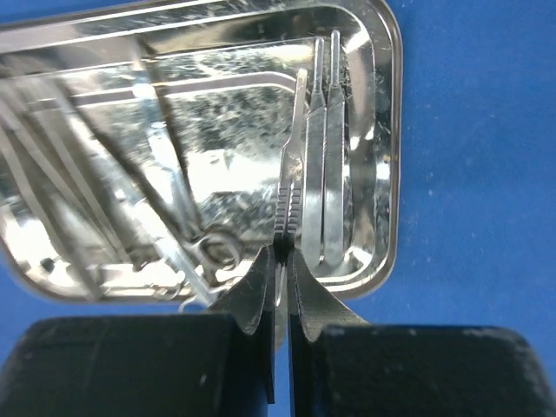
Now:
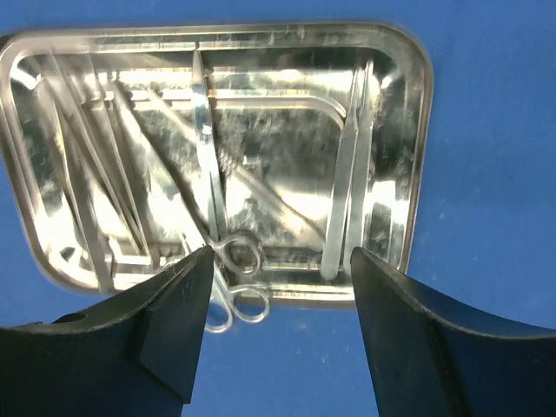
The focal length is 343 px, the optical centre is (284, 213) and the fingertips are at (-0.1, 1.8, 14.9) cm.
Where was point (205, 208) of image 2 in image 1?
[173, 207]
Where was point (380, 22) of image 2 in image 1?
out of view
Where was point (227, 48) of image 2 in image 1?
[164, 27]
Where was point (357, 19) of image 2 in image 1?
out of view
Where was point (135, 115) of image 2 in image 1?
[82, 115]
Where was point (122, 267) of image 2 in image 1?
[108, 273]
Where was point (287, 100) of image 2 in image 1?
[240, 79]
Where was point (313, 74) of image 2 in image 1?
[266, 46]
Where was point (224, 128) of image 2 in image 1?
[177, 118]
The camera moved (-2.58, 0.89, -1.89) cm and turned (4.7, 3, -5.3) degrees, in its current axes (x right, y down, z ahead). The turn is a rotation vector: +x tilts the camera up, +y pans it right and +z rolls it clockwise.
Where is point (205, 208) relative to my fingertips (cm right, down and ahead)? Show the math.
Same point in image 1: (173, 207)
Lens distortion: small
Corrected for the turn = (173, 207) rotated by (-4.7, -3, 5.3) degrees = (152, 224)
Shift in x = 152 - 205 = -53 px
Pixels from centre = 152 - 284 = -132 px
Depth = (focal length * move right - pixels from centre * move ahead) / shift = (343 * (-2.58) - (-132) * (-1.89)) / (-53) = (-884.94 - 249.48) / (-53) = -1134.42 / (-53) = 21.4 cm
Right of the camera = (x - centre x) * depth / focal length = (205 - 284) * 21.4 / 343 = -4.9 cm
Down from the camera = (y - centre y) * depth / focal length = (208 - 213) * 21.4 / 343 = -0.3 cm
From the fingertips = (right, down, depth) - fingertips = (-4.9, -0.3, 21.4) - (-0.1, 1.8, 14.9) = (-4.8, -2.1, 6.5) cm
If I closed now, would that point be between the fingertips? no
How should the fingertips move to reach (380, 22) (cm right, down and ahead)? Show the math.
Same point in image 1: out of view, so can't triangulate
Estimated depth ≈ 16.6 cm
Right of the camera ≈ 4.7 cm
Down from the camera ≈ -9.4 cm
From the fingertips = (right, down, depth) - fingertips = (4.7, -9.4, 16.6) - (-0.1, 1.8, 14.9) = (4.8, -11.2, 1.7) cm
If I closed now, would that point be between the fingertips? no
